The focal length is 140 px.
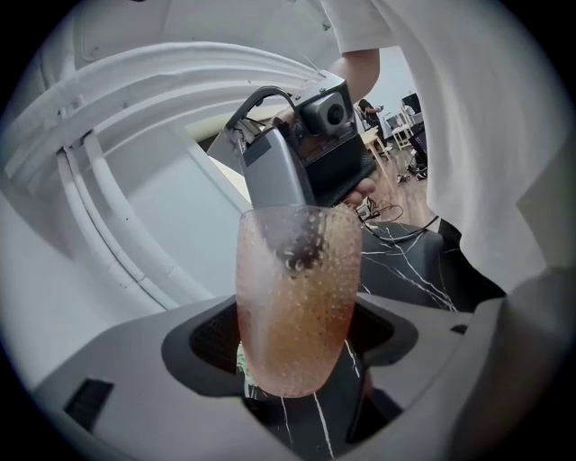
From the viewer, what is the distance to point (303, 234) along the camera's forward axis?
0.222 feet

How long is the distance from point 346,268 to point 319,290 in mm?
20

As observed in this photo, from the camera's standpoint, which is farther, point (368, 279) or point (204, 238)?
point (204, 238)

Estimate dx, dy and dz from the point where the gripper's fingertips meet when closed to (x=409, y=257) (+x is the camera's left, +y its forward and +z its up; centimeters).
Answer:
(-24.1, 11.7, -0.5)

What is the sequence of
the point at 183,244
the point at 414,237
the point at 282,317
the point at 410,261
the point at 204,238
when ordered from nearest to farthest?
1. the point at 282,317
2. the point at 410,261
3. the point at 414,237
4. the point at 183,244
5. the point at 204,238

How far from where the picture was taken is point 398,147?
2.129 m

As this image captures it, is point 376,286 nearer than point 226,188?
Yes

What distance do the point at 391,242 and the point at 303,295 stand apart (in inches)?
12.71

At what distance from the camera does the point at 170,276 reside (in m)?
0.456

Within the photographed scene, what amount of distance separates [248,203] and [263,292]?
0.988 m

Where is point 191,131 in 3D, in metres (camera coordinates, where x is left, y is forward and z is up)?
(0.809, 0.831, 0.803)

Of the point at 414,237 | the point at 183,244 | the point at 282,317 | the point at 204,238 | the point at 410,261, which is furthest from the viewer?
the point at 204,238

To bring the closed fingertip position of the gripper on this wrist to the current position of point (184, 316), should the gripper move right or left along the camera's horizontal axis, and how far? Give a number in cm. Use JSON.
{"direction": "left", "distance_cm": 6.8}

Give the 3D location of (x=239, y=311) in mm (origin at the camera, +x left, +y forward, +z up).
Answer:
(35, 84, -57)

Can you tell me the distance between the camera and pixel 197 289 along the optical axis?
1.714ft

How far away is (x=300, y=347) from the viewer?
6.9cm

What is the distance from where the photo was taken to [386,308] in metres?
0.065

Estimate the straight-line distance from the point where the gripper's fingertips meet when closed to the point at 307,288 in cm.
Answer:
4.7

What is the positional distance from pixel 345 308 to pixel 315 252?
0.044m

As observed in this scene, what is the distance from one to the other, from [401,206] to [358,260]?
1642mm

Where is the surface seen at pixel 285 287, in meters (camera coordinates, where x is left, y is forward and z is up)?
(0.002, 0.069, -0.031)

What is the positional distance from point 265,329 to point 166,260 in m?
0.659

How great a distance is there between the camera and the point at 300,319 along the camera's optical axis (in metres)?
0.069

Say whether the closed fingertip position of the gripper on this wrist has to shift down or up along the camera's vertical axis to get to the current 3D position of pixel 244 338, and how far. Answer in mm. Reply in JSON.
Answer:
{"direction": "down", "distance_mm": 25}

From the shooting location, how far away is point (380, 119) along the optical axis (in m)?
2.030

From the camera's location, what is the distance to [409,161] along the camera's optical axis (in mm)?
1616
